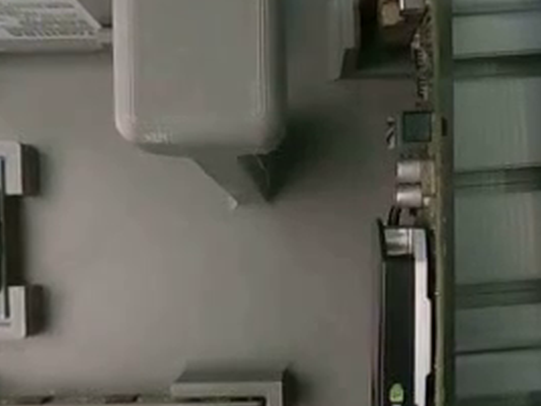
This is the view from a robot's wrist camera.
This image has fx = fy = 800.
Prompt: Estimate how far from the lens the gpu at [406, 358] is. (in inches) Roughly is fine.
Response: 8 inches

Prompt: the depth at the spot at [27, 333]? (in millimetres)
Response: 267 millimetres

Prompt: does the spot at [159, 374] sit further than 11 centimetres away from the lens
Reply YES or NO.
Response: YES

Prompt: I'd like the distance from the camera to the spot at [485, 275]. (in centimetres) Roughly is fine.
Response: 28 centimetres

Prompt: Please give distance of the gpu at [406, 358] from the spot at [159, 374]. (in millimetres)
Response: 108 millimetres

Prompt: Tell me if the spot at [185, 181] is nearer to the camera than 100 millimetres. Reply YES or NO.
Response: NO

